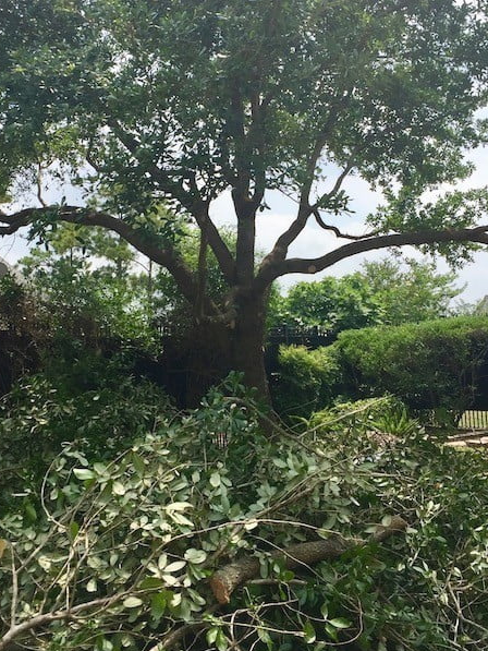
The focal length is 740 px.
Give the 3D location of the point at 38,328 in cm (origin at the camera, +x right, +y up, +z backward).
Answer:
(-251, -4, -893)

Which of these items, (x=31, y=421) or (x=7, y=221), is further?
(x=7, y=221)

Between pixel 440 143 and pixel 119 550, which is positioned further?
pixel 440 143

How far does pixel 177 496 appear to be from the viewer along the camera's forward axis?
11.8 ft

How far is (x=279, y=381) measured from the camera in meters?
11.8

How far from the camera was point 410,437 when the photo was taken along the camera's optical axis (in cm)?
576

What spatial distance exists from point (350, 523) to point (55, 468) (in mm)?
1631

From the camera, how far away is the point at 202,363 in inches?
382

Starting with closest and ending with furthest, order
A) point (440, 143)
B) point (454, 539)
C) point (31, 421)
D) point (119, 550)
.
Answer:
point (119, 550) → point (454, 539) → point (31, 421) → point (440, 143)

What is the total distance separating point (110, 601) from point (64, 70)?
4753 mm

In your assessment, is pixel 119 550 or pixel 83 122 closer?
pixel 119 550

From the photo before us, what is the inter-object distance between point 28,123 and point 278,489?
401 cm

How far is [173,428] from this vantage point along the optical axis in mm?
4497

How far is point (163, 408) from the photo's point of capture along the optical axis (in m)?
6.69

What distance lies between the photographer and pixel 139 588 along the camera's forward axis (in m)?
3.04

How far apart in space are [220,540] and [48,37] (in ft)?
19.3

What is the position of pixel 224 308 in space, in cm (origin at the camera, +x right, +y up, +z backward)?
(-22, 20, -841)

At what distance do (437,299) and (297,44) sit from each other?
19064 mm

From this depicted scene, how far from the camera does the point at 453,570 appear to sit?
380cm

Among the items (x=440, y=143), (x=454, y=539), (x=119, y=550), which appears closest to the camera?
(x=119, y=550)

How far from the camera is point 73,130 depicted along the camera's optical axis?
7.97 m

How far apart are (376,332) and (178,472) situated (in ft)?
33.0

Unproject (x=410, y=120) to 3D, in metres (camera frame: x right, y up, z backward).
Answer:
(1.76, 2.18, -7.82)
